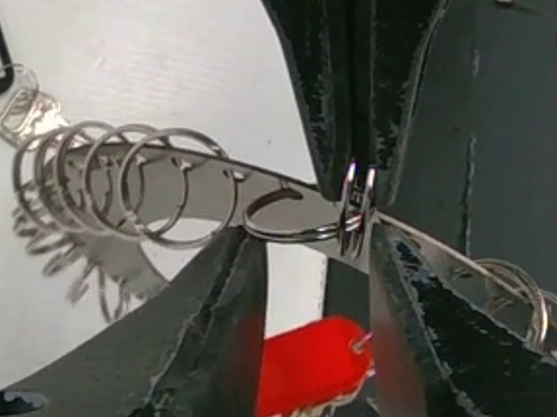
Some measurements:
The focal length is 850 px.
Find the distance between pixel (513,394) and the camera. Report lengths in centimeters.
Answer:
7.6
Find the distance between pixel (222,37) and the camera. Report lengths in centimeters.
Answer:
35.9
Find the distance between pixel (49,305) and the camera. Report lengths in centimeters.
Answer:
31.9
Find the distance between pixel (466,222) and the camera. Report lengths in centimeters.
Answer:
36.1
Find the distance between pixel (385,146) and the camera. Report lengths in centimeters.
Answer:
12.0
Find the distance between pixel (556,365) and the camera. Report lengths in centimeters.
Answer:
8.5
